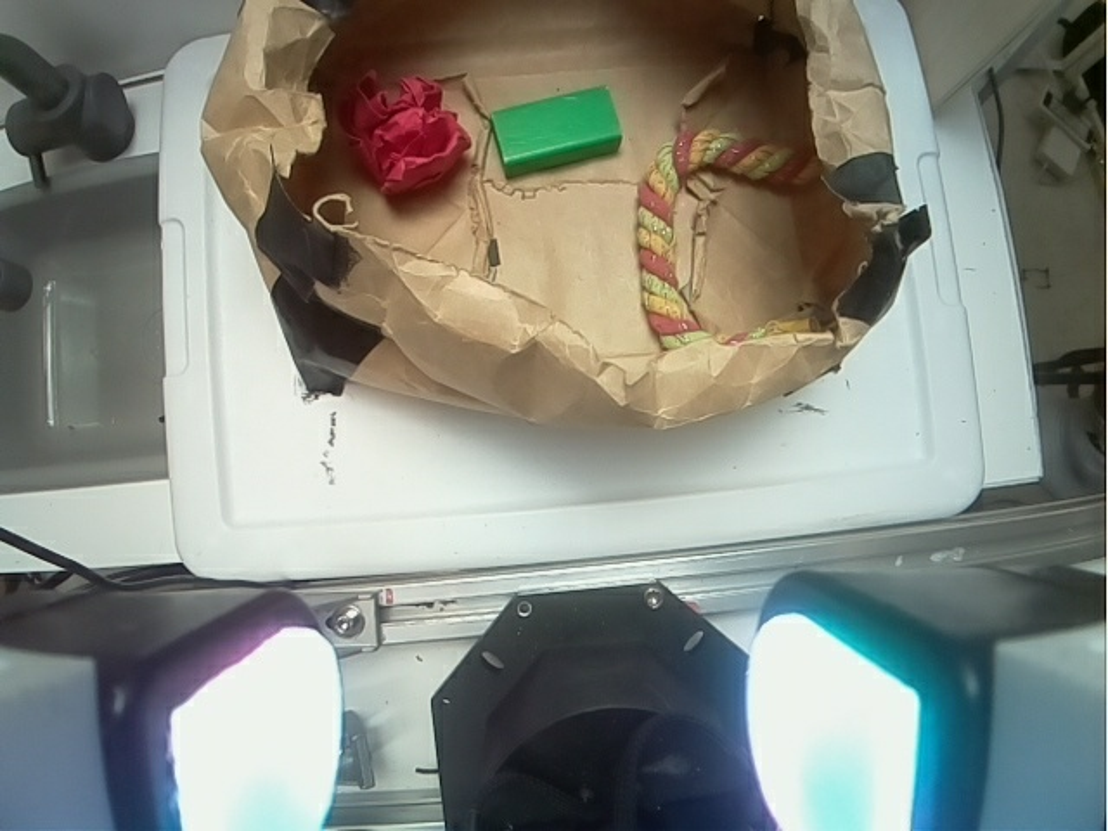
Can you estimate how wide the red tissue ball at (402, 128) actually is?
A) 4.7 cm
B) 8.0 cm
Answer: A
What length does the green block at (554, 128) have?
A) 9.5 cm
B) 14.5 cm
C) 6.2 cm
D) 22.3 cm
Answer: C
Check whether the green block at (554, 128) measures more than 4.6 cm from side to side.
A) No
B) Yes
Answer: A
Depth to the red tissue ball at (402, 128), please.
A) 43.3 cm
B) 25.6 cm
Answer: B
